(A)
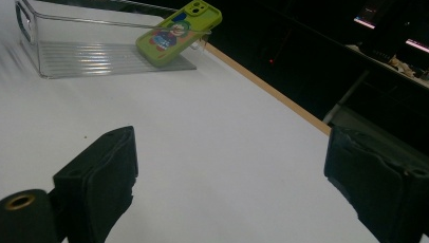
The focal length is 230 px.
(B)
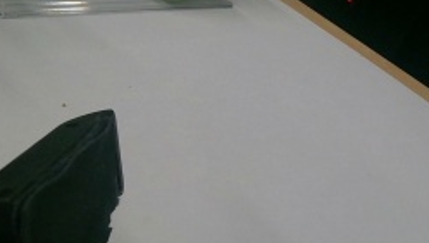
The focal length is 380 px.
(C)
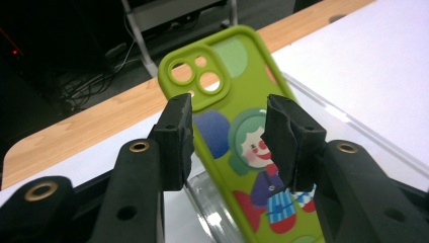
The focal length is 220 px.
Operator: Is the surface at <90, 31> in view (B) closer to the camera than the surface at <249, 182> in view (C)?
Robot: No
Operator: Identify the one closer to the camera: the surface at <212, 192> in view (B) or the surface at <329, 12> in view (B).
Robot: The surface at <212, 192> in view (B)
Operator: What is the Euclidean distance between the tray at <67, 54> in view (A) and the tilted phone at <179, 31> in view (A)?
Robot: Approx. 6.1 in
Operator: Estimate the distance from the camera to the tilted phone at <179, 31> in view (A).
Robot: Approx. 13.7 in
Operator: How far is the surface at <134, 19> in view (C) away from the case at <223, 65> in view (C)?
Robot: Approx. 59.0 in
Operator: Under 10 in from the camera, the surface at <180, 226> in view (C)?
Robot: Yes
